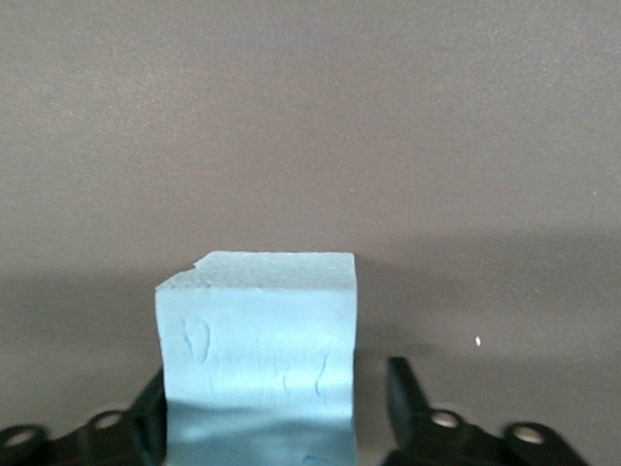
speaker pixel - Not in this picture.
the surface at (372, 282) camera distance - 7 inches.
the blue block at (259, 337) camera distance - 4 inches.
